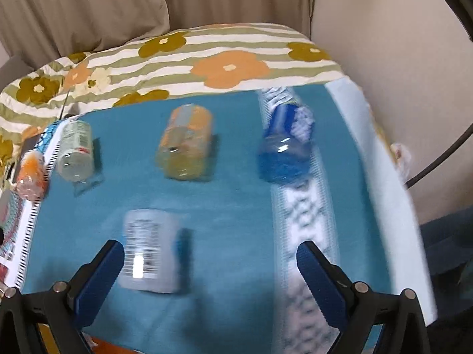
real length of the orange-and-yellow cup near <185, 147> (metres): 0.10
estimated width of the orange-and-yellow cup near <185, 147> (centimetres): 6
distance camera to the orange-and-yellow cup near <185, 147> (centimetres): 22
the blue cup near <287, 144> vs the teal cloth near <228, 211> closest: blue cup
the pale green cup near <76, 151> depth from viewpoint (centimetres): 25
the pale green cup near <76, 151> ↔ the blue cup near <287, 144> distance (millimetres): 278
